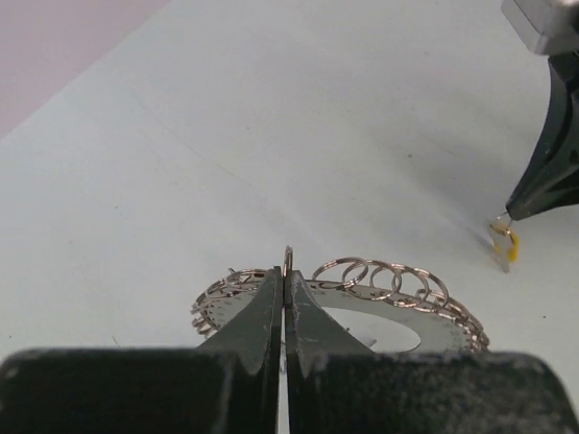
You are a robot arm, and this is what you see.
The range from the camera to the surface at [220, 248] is 16 inches.
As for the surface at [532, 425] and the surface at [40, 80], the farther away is the surface at [40, 80].
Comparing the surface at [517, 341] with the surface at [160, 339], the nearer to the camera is the surface at [517, 341].
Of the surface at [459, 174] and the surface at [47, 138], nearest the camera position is the surface at [459, 174].
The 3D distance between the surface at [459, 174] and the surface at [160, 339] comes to 13 inches.
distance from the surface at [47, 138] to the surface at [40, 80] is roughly 3 inches
